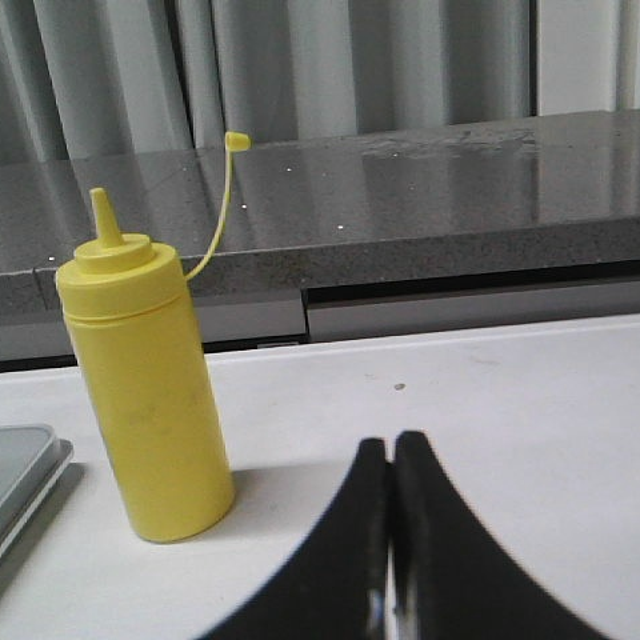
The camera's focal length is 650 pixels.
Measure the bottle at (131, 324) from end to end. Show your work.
True size ~ 19.7 cm
Opposite edges: (95, 190), (189, 535)
Size in the image = sqrt((189 - 95)**2 + (535 - 190)**2) = 358 px
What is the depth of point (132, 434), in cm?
34.6
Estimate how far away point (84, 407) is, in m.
0.54
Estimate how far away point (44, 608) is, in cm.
34.7
